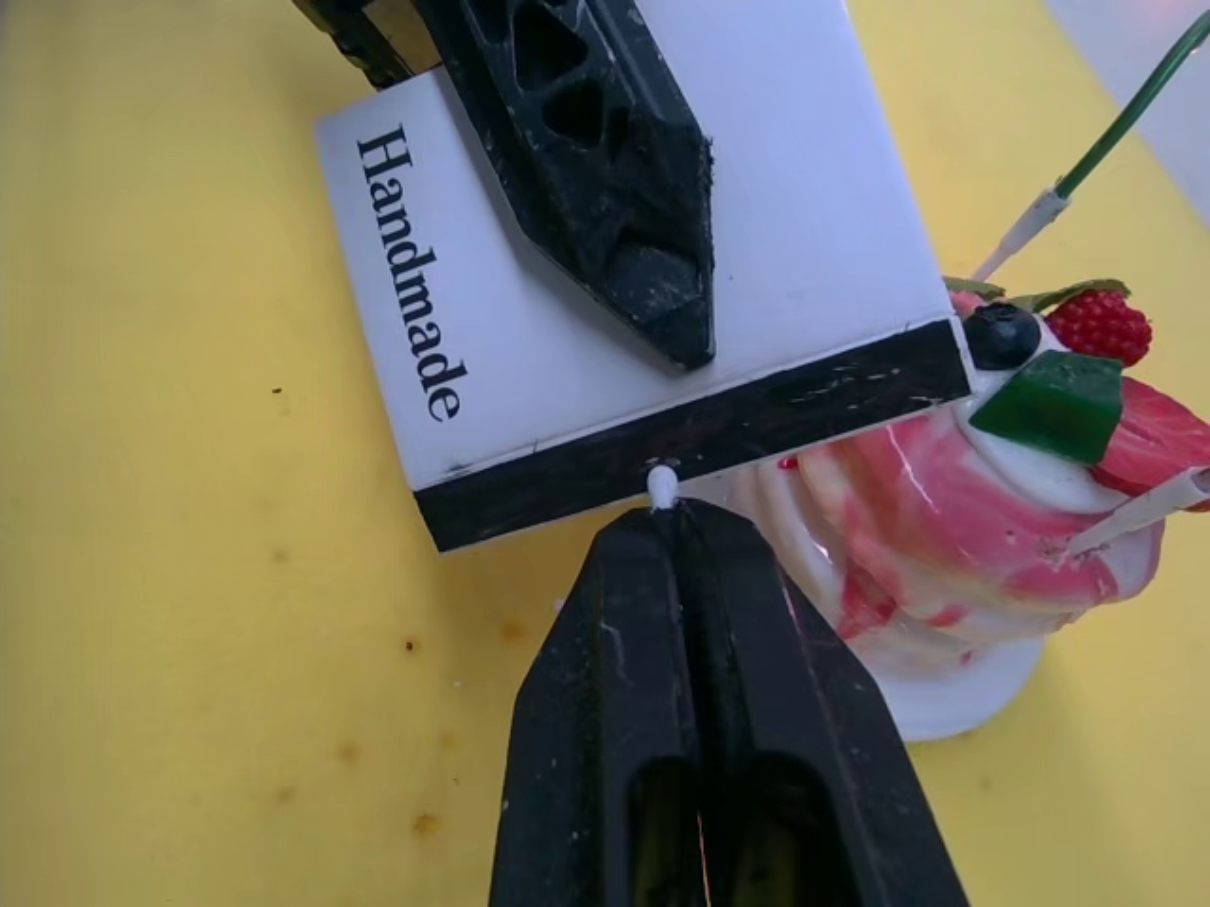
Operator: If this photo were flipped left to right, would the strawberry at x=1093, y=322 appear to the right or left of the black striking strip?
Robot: Left
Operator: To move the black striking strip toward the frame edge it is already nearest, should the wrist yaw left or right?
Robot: Left
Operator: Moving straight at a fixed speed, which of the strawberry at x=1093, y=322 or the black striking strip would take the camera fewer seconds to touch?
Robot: The black striking strip
